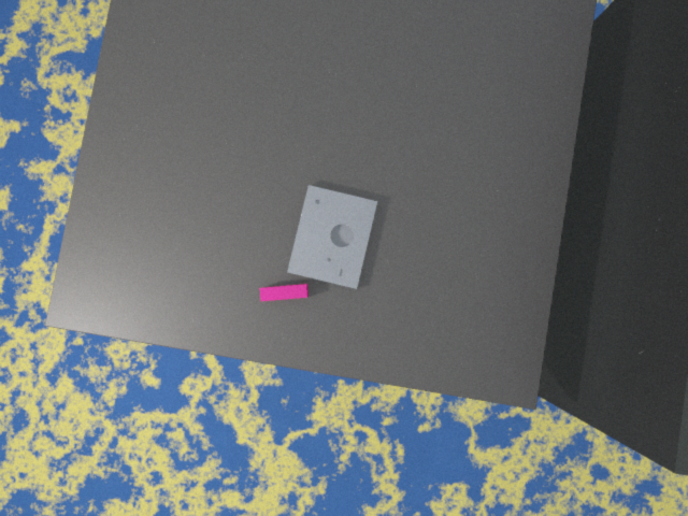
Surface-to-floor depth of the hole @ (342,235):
0.5 inches
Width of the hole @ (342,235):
1.6 inches
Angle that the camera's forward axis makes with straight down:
3 deg
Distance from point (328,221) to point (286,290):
5.6 inches
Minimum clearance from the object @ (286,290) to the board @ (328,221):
0.5 inches
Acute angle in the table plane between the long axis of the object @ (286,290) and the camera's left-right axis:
5 deg
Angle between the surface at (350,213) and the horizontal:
0 deg
